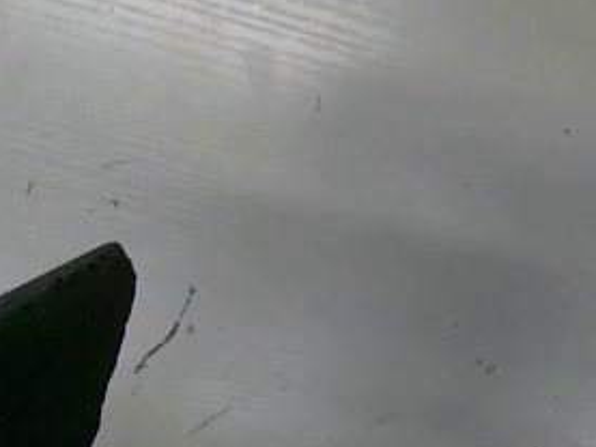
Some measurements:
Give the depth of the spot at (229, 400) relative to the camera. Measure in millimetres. around 341 mm
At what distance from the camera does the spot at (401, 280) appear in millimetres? around 330 mm
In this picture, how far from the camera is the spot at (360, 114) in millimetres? around 320 mm
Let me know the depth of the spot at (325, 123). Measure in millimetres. around 321 mm
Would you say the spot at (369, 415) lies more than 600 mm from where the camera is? no
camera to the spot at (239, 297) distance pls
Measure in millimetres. around 334 mm
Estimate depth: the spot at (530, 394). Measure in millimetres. around 335 mm
